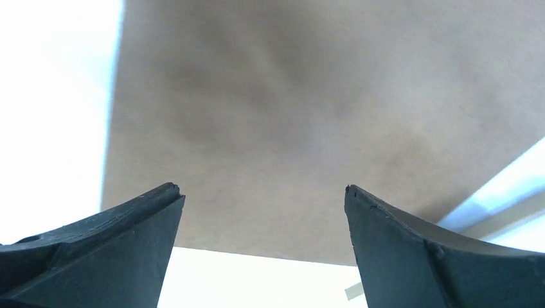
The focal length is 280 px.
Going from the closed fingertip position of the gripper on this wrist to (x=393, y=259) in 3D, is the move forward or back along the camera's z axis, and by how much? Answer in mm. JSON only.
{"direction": "back", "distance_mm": 59}

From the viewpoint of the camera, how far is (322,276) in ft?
1.103

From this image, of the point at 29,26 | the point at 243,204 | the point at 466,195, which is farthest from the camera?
the point at 466,195

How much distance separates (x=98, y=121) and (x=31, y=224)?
123mm

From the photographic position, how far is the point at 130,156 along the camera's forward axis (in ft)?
0.589

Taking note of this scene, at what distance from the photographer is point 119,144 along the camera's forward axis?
172 mm

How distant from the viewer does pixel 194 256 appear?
27.0 centimetres

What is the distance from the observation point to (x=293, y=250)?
286 millimetres

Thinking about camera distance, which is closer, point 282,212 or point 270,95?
point 270,95

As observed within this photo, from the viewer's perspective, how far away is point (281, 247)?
27.8cm

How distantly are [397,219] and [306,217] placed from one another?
159mm

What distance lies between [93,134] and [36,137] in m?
0.032

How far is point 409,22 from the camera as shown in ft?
0.473

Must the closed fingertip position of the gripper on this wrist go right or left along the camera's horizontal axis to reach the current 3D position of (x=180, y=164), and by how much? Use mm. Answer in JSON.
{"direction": "left", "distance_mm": 56}

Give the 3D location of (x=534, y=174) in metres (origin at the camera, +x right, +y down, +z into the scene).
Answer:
(0.241, 0.015, 0.251)

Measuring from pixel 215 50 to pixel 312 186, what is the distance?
5.03 inches

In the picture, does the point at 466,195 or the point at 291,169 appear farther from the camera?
the point at 466,195

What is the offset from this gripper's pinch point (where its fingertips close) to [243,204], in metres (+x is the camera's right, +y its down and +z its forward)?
(-0.017, 0.021, 0.076)

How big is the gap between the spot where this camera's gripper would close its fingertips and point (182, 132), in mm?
64

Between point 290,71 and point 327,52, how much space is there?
2.2cm

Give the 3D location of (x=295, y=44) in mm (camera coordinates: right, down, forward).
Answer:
(13, -59, 145)

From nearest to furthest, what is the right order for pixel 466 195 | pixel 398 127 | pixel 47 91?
pixel 47 91
pixel 398 127
pixel 466 195

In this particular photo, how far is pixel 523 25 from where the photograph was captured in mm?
153

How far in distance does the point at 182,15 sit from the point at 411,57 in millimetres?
126

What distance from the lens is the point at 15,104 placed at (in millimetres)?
147

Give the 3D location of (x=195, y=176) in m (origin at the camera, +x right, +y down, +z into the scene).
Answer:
(-0.054, 0.014, 0.199)

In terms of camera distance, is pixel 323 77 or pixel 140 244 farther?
pixel 323 77
